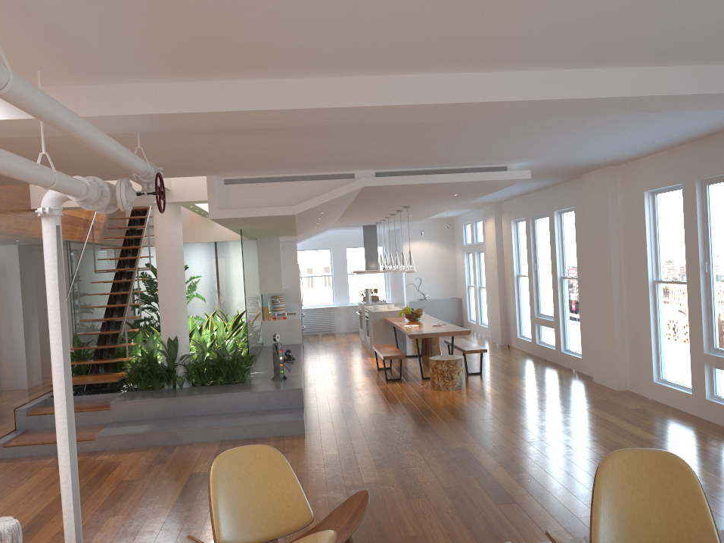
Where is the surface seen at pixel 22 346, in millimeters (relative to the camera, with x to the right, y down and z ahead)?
(-5518, 1223, 10912)

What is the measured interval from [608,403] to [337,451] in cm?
325

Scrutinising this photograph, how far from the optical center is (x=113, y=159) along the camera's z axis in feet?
12.2

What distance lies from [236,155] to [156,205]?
103 inches

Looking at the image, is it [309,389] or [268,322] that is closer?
[309,389]

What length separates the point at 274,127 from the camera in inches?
185

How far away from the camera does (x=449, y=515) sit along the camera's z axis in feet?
14.7

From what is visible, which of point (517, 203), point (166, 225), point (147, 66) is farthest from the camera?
point (517, 203)

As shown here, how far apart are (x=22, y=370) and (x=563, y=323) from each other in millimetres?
8649

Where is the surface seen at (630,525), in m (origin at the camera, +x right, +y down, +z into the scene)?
(1.25, 1.18, 3.11)

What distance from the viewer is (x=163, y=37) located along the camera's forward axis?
3.05 meters

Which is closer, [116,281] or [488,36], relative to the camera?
[488,36]

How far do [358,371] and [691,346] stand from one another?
5.27m

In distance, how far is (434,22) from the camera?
306 cm

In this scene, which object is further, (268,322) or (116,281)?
(268,322)

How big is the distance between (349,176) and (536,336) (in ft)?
17.9

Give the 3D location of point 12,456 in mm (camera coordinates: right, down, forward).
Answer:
(-3460, 1831, 6639)

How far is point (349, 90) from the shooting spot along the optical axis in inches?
152

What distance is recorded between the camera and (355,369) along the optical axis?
10.9 meters

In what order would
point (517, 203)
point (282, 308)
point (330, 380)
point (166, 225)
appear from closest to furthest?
point (166, 225) < point (330, 380) < point (517, 203) < point (282, 308)

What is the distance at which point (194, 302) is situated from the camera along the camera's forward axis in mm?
12284

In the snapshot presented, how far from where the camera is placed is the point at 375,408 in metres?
7.94

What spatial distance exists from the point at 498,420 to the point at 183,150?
414 cm
